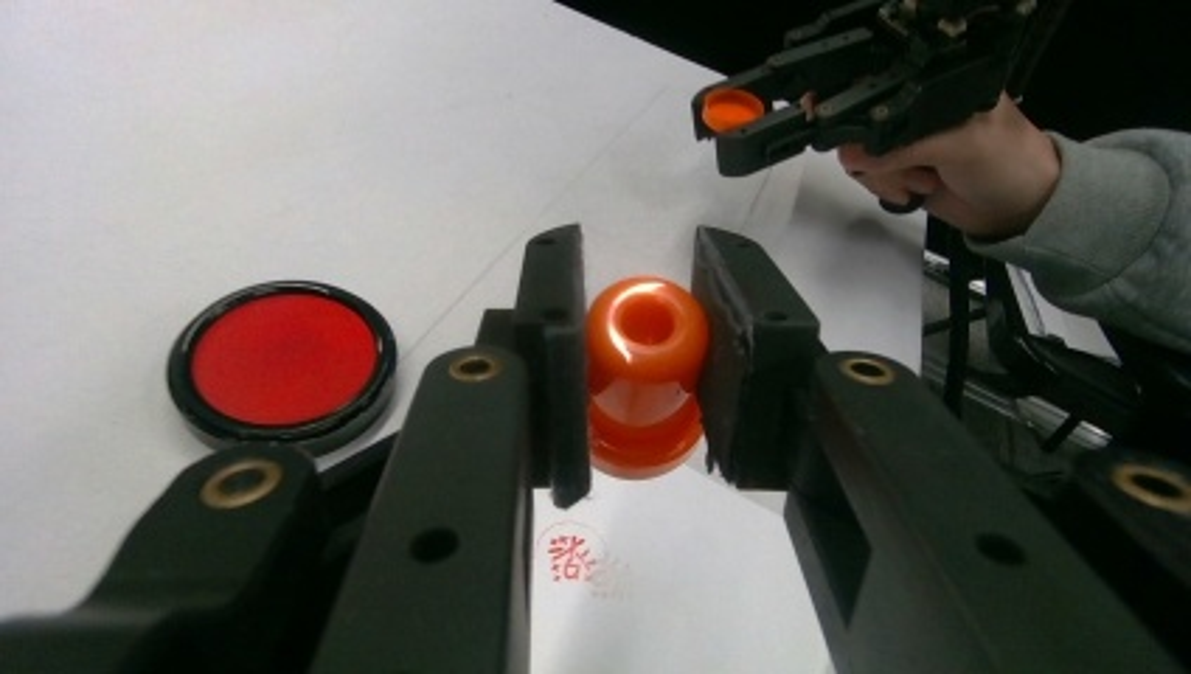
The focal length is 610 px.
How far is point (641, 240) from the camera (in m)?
0.311
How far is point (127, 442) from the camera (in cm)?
17.9
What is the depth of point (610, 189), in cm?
33.6
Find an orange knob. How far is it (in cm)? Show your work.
Position in the image: (647, 321)
Edge pixels: (647, 279), (647, 476)
Size in pixels = 476 - 279 = 197 px
True size ~ 3.2 cm
Distance = focal length * true size / size in pixels = 610 * 3.2 / 197 = 9.9 cm
